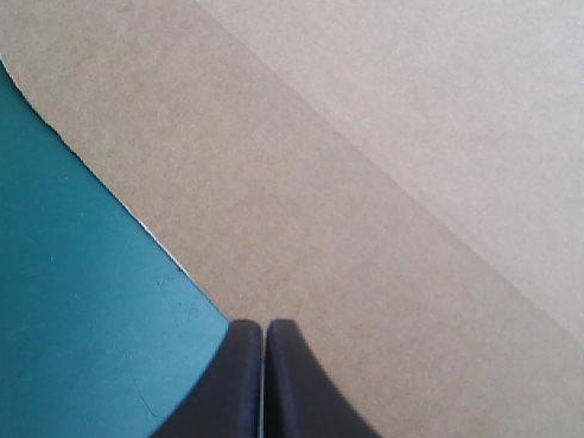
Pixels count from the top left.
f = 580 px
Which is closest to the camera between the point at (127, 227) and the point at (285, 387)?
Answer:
the point at (285, 387)
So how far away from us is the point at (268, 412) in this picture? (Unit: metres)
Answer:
0.100 meters
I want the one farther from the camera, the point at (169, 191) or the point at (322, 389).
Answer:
the point at (169, 191)
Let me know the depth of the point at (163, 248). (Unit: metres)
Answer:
0.280 meters
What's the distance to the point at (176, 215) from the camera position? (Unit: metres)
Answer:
0.285 meters
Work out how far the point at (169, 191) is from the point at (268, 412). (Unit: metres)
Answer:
0.202 meters
